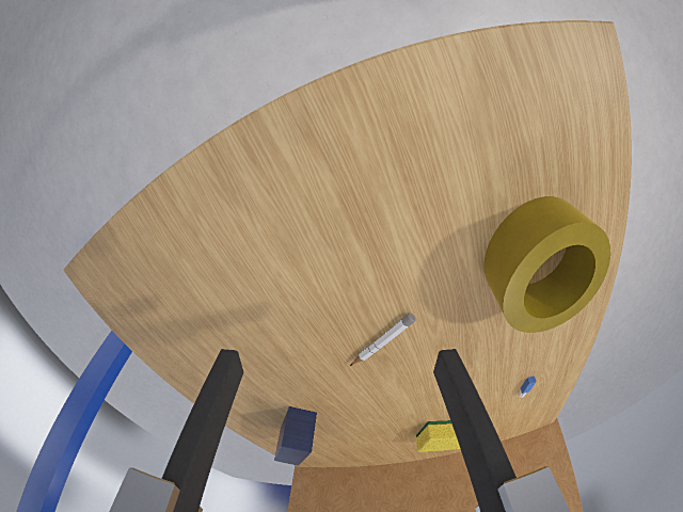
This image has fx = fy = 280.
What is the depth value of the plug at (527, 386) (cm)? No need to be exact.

roughly 33 cm

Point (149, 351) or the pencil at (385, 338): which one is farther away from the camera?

point (149, 351)

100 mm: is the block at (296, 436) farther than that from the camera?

yep

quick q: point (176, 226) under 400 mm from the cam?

yep

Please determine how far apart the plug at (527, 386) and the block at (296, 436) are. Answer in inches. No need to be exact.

roughly 14 in

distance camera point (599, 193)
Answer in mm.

roughly 174 mm

